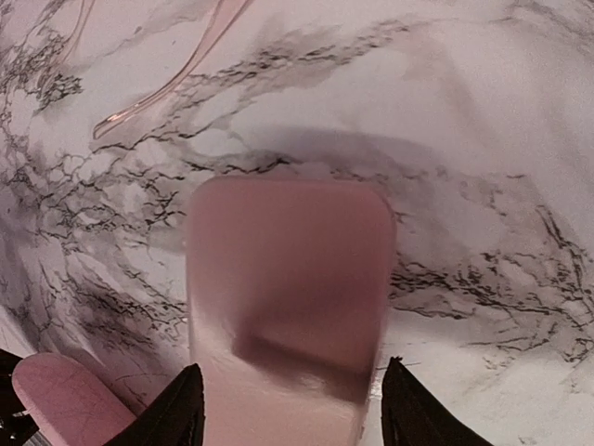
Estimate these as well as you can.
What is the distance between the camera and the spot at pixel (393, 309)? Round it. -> Maybe 12 centimeters.
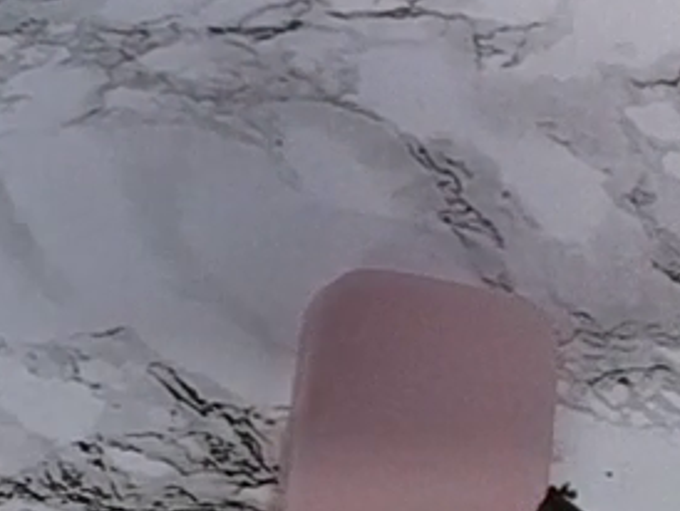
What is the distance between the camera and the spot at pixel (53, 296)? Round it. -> Maybe 23 centimeters.
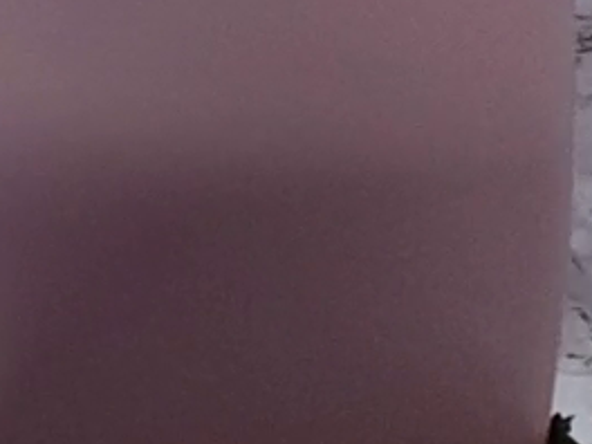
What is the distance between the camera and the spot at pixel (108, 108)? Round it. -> Maybe 8 centimeters.
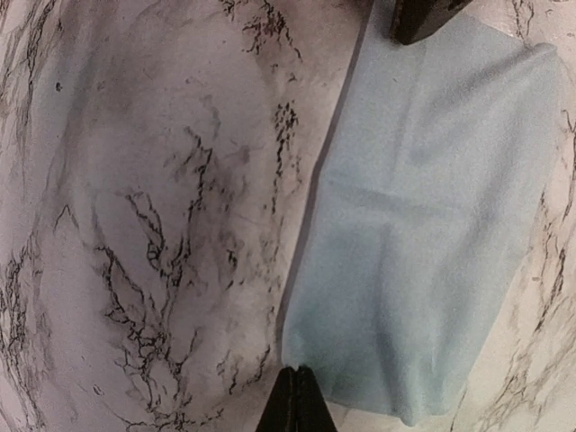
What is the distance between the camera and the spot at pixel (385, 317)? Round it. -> Maybe 8 centimeters.
